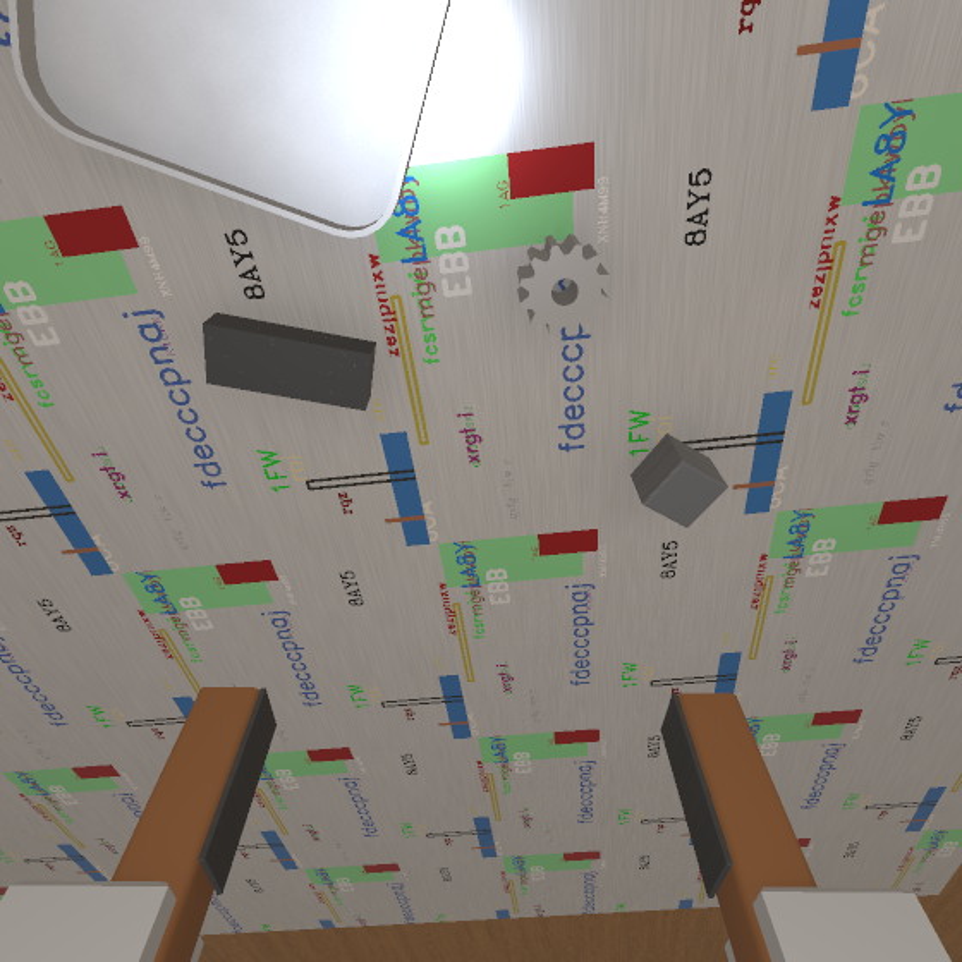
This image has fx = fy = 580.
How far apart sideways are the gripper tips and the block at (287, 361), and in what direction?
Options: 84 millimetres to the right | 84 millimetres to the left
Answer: 84 millimetres to the left
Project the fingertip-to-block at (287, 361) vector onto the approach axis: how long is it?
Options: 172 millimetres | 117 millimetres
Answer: 172 millimetres
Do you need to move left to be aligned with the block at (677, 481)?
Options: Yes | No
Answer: No
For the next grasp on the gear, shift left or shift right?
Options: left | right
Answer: right
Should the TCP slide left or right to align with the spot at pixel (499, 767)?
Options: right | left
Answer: right
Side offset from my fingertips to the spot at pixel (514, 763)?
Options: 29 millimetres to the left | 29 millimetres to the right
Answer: 29 millimetres to the right
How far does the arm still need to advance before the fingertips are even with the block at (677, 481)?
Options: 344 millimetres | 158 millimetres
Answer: 158 millimetres
